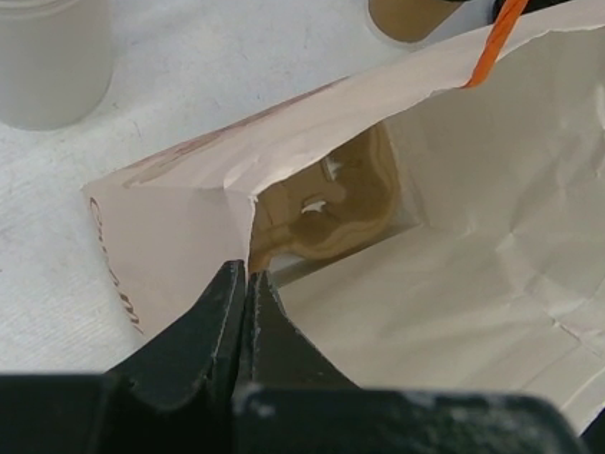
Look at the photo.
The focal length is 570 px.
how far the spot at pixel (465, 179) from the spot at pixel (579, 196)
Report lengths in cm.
7.2 centimeters.
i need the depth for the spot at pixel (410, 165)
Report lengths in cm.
37.9 centimeters.
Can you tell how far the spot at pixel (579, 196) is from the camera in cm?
30.2 centimeters.
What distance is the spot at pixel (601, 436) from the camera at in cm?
46.5 centimeters.
